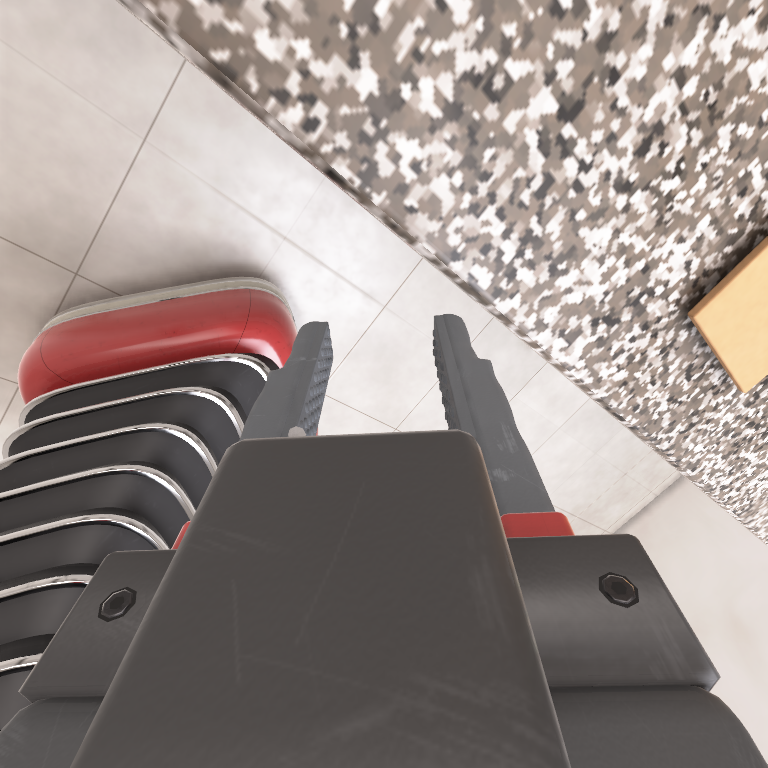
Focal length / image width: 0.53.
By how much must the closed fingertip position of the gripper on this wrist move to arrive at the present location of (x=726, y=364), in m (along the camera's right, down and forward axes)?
(0.161, 0.010, 0.029)

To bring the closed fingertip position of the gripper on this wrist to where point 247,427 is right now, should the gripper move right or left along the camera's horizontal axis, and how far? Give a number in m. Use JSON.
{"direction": "left", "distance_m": 0.034}

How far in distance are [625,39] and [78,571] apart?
1.949ft

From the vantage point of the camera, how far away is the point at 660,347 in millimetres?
191

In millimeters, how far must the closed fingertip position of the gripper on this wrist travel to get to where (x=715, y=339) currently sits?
147

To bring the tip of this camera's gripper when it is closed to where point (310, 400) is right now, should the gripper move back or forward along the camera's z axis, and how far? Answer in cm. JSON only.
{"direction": "back", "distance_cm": 4.4}

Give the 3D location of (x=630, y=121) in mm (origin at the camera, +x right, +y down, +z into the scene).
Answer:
(76, -81, 129)

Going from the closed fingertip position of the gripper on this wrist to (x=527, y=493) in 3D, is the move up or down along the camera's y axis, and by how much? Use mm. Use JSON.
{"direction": "down", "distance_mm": 40}

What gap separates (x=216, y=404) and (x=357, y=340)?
1.623ft

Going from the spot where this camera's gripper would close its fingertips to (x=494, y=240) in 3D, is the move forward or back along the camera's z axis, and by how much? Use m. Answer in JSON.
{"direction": "back", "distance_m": 0.030}

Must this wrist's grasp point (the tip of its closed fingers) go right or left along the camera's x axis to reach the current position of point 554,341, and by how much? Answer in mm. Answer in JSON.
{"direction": "right", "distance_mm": 70}

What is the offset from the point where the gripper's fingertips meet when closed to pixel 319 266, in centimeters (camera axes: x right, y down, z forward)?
(-15.1, -25.7, 81.8)

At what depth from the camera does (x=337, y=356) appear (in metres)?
1.132

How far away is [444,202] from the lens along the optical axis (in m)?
0.126

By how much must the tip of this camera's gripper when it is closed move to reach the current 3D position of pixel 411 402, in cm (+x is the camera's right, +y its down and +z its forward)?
(8.6, 7.6, 113.0)

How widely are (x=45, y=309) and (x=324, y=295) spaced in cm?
58.0

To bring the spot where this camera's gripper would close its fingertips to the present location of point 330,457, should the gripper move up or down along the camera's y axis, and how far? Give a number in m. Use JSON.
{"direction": "down", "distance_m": 0.027}

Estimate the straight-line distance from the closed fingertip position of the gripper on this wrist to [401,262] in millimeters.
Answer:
919

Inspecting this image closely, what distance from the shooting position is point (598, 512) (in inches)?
79.93

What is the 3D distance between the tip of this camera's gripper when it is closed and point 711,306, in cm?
13.5
